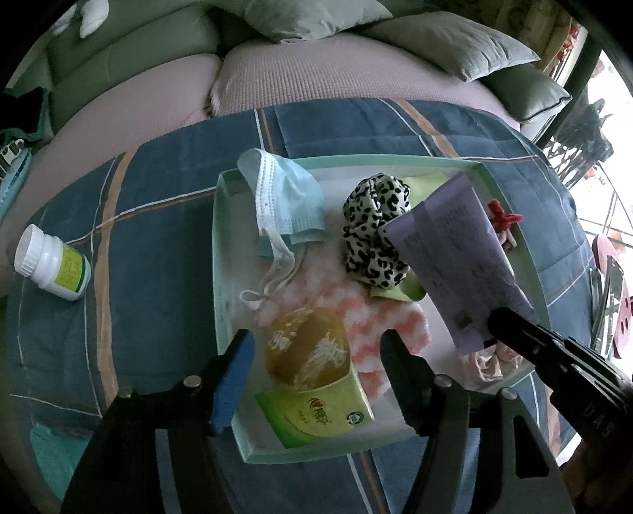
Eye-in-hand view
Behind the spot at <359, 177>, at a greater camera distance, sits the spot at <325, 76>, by 10.9 centimetres.
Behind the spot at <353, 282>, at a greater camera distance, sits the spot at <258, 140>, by 8.8 centimetres.
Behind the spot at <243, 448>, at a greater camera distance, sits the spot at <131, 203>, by 9.2 centimetres.
